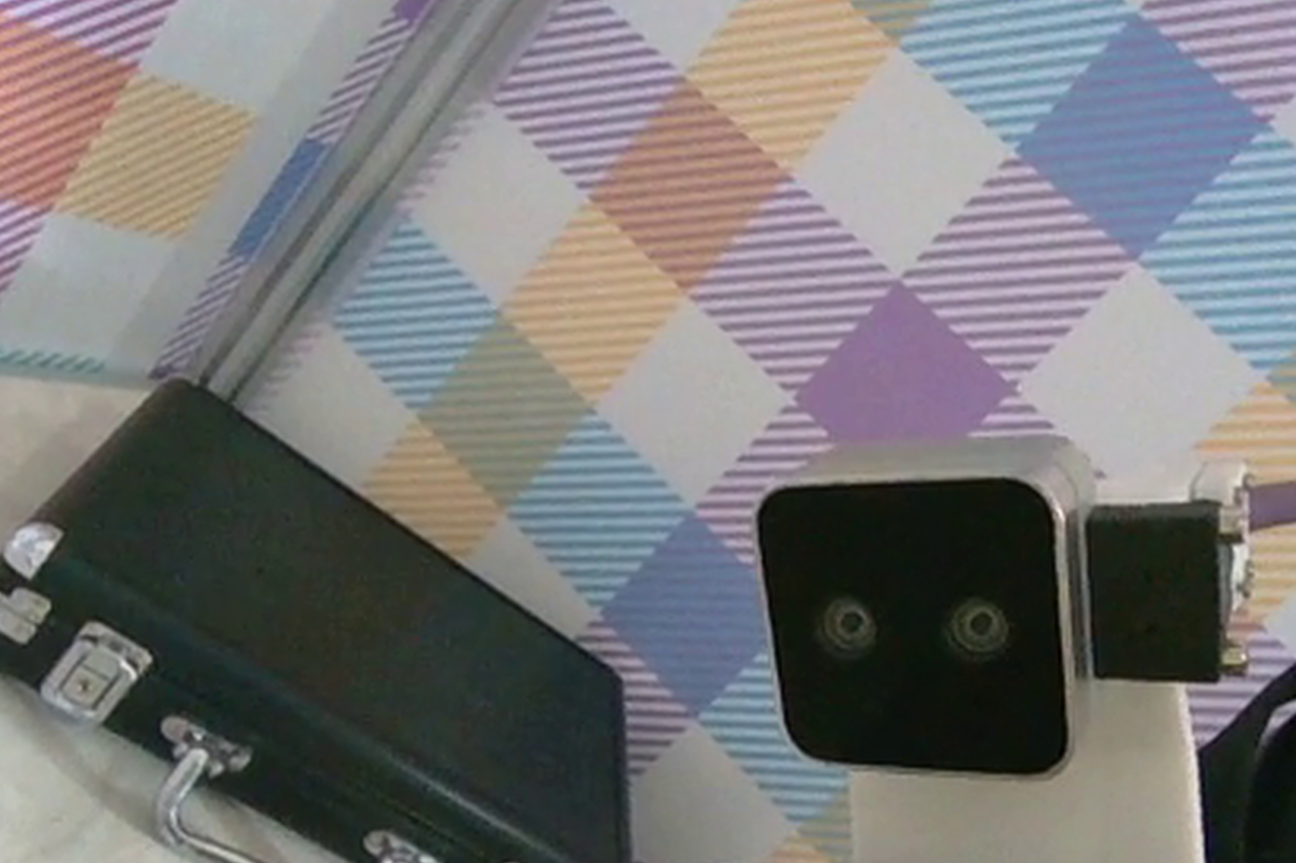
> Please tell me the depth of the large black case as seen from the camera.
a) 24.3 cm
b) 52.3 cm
b
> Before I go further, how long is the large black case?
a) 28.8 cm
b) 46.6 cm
a
